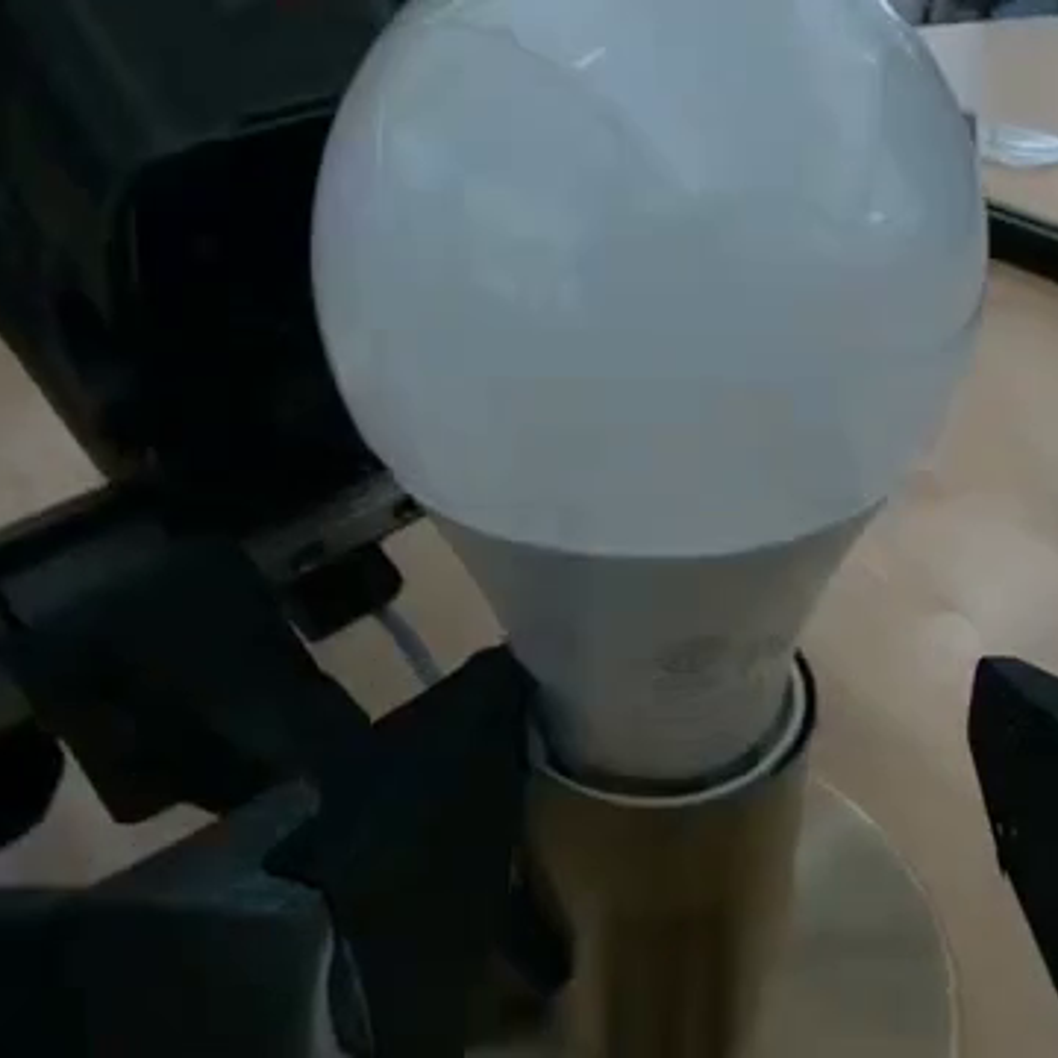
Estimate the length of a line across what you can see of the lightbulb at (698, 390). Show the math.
Physical size ≈ 4.8 cm
Edges: (342, 390), (950, 390)
Size in pixels = 950 - 342 = 608 px
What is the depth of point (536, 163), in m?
0.06
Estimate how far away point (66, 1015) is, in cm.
3.8
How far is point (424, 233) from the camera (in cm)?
6.7
